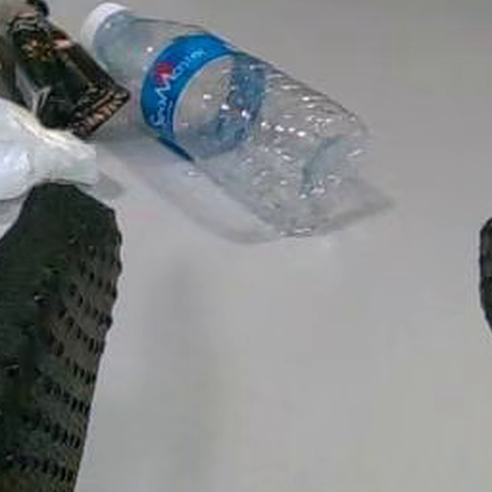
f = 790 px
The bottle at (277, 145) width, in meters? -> 0.050 meters
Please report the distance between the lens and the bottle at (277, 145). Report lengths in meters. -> 0.301 meters
